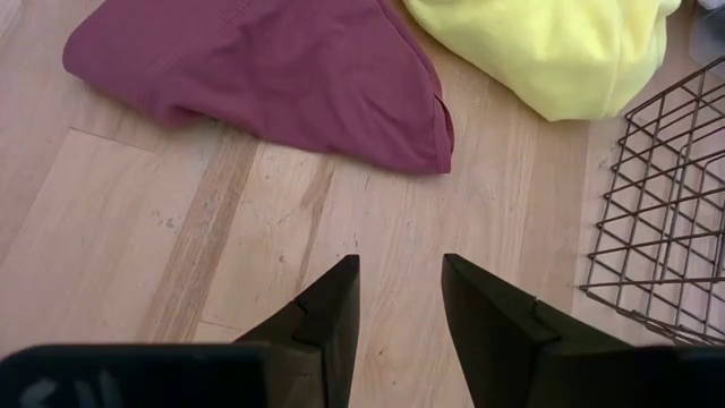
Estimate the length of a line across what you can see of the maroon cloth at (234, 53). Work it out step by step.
Physical size ≈ 19.8 cm
Edges: (83, 23), (439, 95)
Size in pixels = √((439 − 83)² + (95 − 23)²) = 363 px
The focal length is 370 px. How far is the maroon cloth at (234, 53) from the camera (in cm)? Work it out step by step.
Depth = focal length × physical size ÷ size in pixels = 370 × 19.8 ÷ 363 = 20.2 cm
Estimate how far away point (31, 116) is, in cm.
19.0
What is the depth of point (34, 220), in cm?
18.2
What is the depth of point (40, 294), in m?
0.177
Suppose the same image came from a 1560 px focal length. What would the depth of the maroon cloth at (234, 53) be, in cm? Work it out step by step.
Depth = focal length × physical size ÷ size in pixels = 1560 × 19.8 ÷ 363 = 85.1 cm
